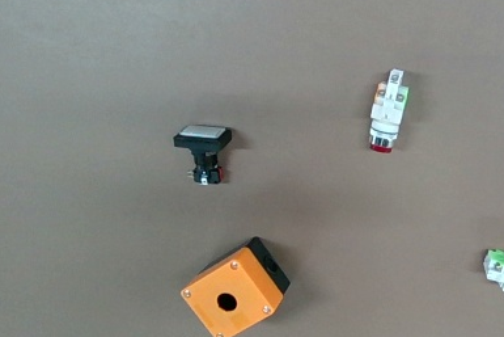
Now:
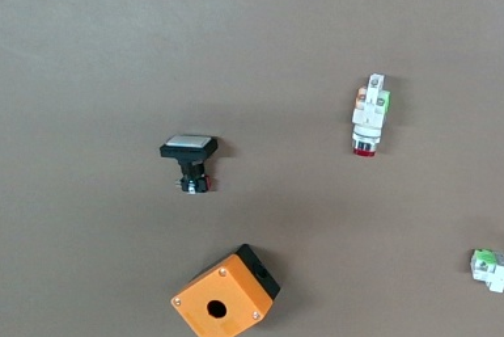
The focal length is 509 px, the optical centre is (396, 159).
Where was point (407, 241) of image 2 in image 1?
[420, 239]
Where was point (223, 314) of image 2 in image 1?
[233, 307]
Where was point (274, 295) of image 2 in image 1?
[284, 290]
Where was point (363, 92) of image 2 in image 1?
[382, 87]
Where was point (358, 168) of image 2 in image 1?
[374, 164]
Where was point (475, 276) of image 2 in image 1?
[489, 276]
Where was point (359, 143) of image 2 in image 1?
[376, 139]
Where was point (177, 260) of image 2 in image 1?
[186, 251]
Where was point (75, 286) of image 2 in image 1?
[82, 274]
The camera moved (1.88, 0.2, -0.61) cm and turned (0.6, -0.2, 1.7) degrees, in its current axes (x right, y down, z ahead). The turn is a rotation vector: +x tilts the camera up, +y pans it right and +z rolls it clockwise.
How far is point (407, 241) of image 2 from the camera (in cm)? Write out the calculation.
Same point in image 1: (420, 239)
Lens distortion: small
With the camera's turn undone = (420, 239) rotated by (-0.6, 0.2, -1.7) degrees = (424, 244)
Disparity in x = 424 - 407 = 17 px
Pixels from centre = 424 - 396 = 28 px
Depth = (focal length * move right - pixels from centre * move ahead) / disparity = (509 * 1.88 - 28 * (-0.61)) / 17 = (956.92 - (-17.08)) / 17 = 974 / 17 = 57.3 cm
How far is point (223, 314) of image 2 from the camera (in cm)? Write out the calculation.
Same point in image 1: (233, 307)
Lens distortion: small
With the camera's turn undone = (233, 307) rotated by (-0.6, 0.2, -1.7) degrees = (239, 317)
Disparity in x = 239 - 223 = 16 px
Pixels from centre = 239 - 396 = -157 px
Depth = (focal length * move right - pixels from centre * move ahead) / disparity = (509 * 1.88 - (-157) * (-0.61)) / 16 = (956.92 - 95.77) / 16 = 861.15 / 16 = 53.8 cm
